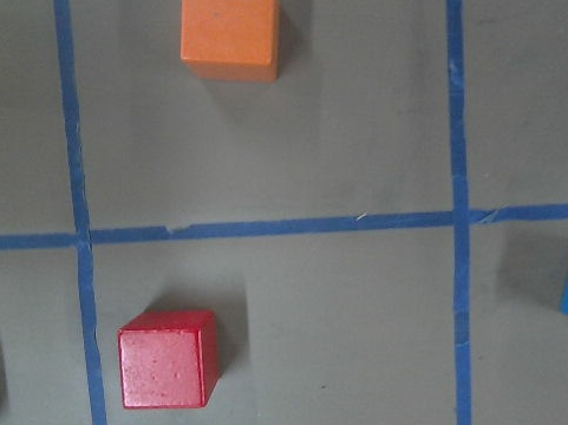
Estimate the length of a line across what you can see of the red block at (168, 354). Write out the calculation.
True size ≈ 5.9 cm
Endpoints: (167, 312), (170, 408)
Size in pixels = √((170 - 167)² + (408 - 312)²) = 96 px
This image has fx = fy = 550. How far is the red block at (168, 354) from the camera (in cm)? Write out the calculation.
Distance from the camera = focal length · true size / size in pixels = 550 · 5.9 / 96 = 33.8 cm
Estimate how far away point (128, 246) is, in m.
0.359
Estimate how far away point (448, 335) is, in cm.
36.1
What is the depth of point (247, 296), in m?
0.362
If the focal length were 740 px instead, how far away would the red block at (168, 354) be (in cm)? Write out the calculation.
Distance from the camera = focal length · true size / size in pixels = 740 · 5.9 / 96 = 45.5 cm
